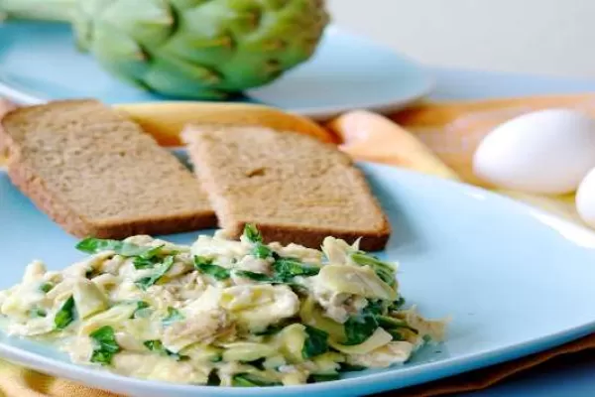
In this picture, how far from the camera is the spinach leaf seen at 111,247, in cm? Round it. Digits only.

70

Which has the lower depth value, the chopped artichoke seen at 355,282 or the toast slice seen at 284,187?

chopped artichoke

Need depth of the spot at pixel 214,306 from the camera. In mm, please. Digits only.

644

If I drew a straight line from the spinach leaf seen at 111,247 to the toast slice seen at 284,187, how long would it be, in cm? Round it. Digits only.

19

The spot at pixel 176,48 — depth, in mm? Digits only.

1033

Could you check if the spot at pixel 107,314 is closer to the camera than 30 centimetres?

nope

